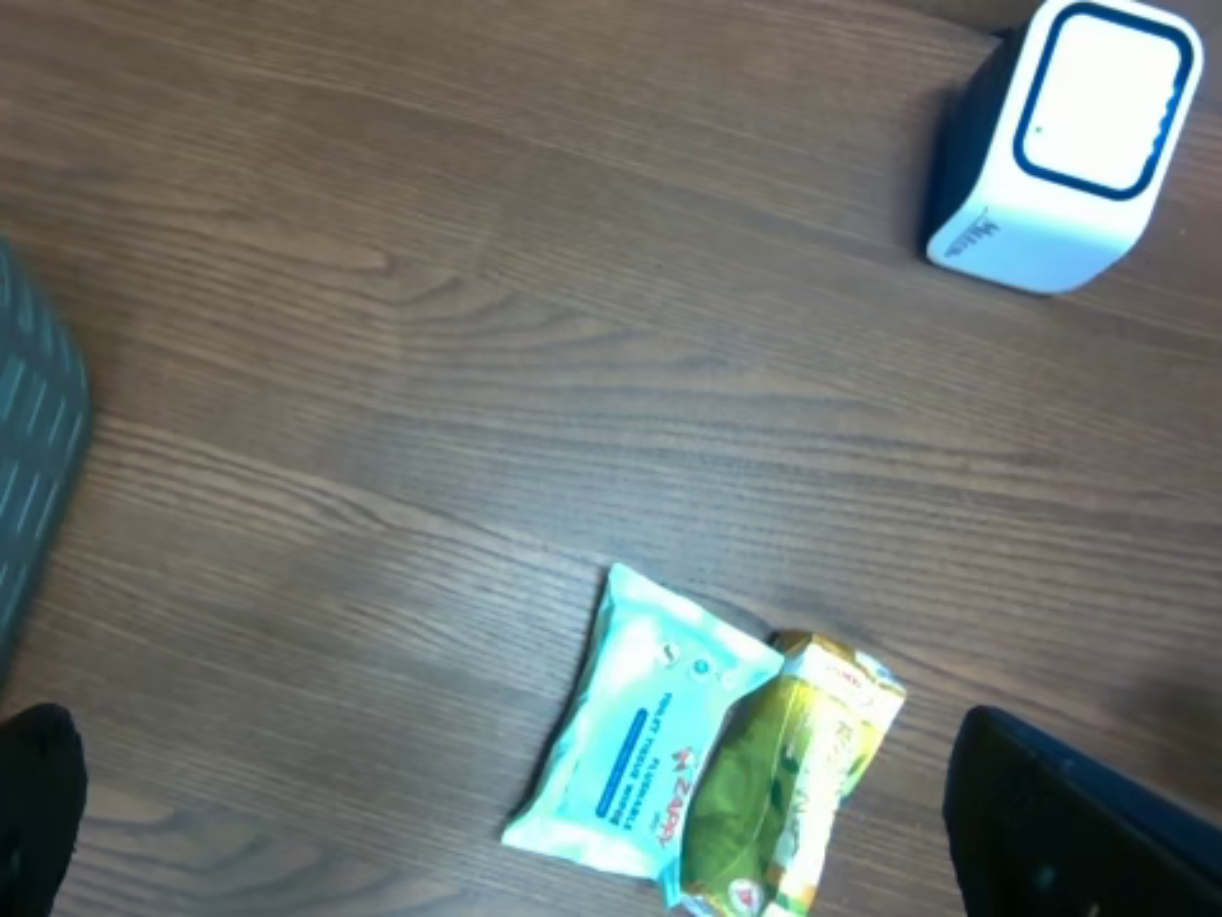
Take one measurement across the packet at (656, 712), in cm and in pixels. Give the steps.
Real span ≈ 12.3 cm
Edge pixels: (595, 866), (700, 606)
Span in pixels = √((700 − 595)² + (866 − 606)²) = 280 px
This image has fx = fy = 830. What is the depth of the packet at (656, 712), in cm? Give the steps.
Distance from the camera = focal length × real span / span in pixels = 830 × 12.3 / 280 = 36.5 cm
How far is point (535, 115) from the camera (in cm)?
45.6
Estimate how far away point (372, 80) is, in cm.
45.1
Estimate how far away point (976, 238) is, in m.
0.428
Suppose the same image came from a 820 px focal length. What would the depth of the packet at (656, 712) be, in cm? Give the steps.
Distance from the camera = focal length × real span / span in pixels = 820 × 12.3 / 280 = 36.0 cm
